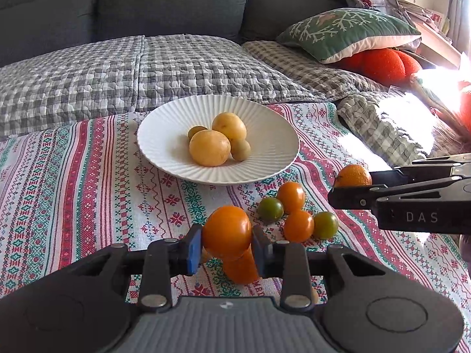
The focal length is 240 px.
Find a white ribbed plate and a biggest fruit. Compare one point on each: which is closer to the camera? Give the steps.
White ribbed plate: at (272, 138), depth ≈ 33.4 cm
Biggest fruit: at (227, 231), depth ≈ 13.8 cm
Comparison: 13.8 < 33.4
Closer: biggest fruit
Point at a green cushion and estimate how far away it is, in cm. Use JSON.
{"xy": [332, 35], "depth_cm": 51.4}
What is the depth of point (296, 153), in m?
0.287
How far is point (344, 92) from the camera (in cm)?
46.5
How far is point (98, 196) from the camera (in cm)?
24.7
